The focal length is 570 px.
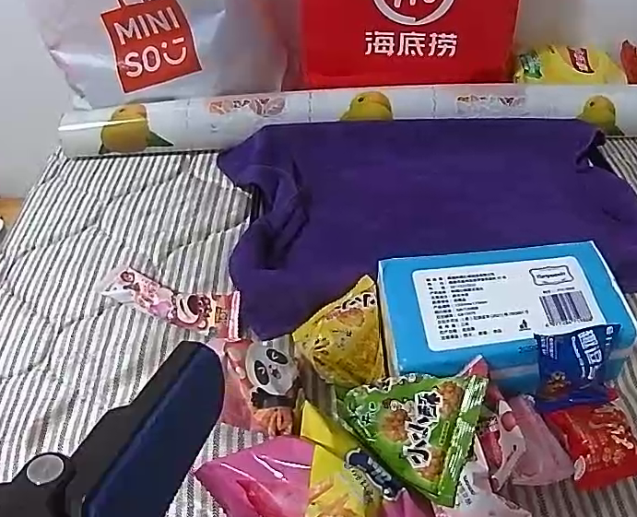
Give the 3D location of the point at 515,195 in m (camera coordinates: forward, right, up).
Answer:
(0.496, 0.181, 0.057)

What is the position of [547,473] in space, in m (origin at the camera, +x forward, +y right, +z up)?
(0.294, 0.125, -0.129)

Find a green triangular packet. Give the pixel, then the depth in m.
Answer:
(419, 422), 0.290 m

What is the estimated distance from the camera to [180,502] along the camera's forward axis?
316 millimetres

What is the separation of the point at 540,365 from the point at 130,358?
11.11 inches

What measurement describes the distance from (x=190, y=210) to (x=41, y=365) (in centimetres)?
20.0

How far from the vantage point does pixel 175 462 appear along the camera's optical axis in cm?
9.5

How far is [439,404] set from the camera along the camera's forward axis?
0.955ft

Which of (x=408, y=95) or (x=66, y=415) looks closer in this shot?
(x=66, y=415)

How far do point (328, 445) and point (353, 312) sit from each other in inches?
4.08

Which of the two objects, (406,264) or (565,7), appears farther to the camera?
(565,7)

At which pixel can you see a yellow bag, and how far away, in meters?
(341, 339), 0.339 meters

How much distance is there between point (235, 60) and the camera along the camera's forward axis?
0.545 m

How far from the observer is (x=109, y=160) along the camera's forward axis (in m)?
0.576

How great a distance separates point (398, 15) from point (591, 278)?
0.334 metres

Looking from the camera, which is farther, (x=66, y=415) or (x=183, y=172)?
(x=183, y=172)

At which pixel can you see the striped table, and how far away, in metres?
[101,376], 0.387 metres

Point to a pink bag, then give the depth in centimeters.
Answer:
(277, 505), 26.2 centimeters

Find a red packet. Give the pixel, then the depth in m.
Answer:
(599, 445), 0.290 m

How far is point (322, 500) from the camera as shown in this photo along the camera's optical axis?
10.21 inches

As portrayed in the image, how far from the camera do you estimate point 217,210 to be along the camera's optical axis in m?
0.513

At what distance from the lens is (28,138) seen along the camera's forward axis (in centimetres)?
76.5

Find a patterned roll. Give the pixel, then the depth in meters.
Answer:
[424, 109], 0.537 meters
